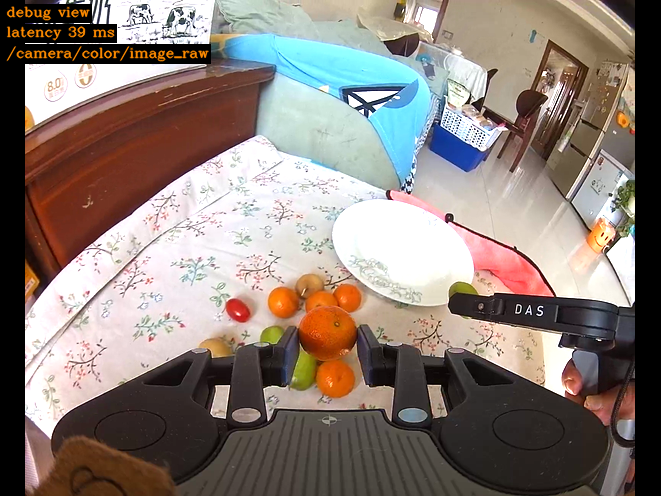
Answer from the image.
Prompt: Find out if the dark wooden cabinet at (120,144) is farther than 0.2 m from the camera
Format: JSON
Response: {"value": true}

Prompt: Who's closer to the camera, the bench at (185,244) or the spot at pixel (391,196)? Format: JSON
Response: {"value": "bench at (185,244)"}

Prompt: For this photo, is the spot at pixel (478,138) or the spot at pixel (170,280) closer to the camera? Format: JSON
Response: {"value": "spot at pixel (170,280)"}

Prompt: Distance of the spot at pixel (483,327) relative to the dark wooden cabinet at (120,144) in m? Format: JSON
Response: {"value_m": 0.509}

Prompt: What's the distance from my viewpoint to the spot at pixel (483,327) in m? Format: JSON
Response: {"value_m": 0.337}

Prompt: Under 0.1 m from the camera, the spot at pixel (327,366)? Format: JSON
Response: {"value": false}

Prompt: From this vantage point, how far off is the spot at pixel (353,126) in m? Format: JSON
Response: {"value_m": 0.486}

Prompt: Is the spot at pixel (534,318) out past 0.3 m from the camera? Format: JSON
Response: {"value": false}

